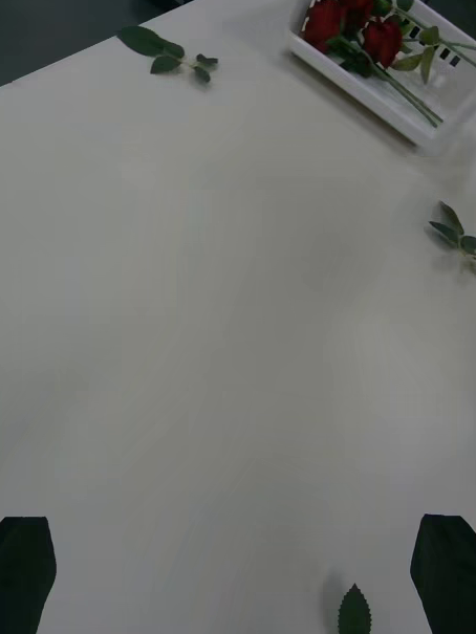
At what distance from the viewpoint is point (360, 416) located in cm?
42.7

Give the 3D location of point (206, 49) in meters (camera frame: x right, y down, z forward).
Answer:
(-0.052, -0.439, 0.675)

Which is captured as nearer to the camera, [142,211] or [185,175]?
[142,211]

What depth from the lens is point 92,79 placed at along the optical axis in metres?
0.550

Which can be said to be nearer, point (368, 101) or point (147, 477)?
point (147, 477)

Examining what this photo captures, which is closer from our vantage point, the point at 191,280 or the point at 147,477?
the point at 147,477

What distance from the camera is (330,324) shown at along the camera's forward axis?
1.558ft

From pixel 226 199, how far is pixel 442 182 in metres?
0.429

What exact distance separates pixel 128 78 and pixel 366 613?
2.215ft

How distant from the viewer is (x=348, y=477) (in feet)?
1.277

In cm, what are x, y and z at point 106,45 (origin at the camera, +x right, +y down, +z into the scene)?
(-19.0, -39.2, 59.3)

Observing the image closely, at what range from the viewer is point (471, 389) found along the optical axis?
498 millimetres

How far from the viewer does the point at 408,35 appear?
83.7 cm

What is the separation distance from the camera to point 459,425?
1.526ft

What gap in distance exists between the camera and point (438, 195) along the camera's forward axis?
27.27 inches

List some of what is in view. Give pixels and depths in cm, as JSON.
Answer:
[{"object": "red flowers", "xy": [350, 18], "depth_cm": 76.9}]

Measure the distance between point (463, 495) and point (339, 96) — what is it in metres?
0.671

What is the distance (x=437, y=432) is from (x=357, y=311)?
162 mm
